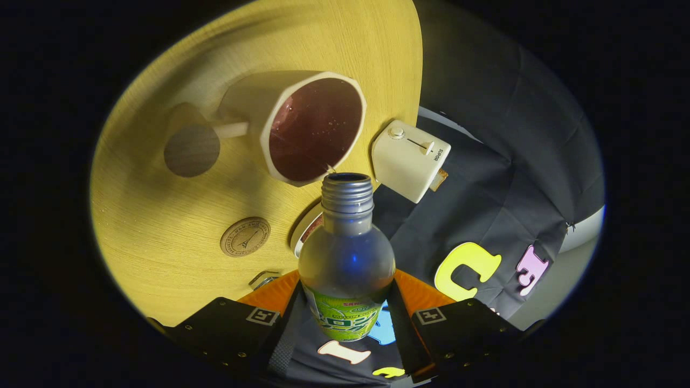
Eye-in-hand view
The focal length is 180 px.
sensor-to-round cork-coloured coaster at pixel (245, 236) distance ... 23 centimeters.
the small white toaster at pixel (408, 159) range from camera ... 35 centimeters.
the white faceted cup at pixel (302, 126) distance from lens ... 14 centimeters.
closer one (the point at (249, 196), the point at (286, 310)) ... The point at (286, 310).
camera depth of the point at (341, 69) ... 17 centimeters.
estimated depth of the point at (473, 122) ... 62 centimeters.
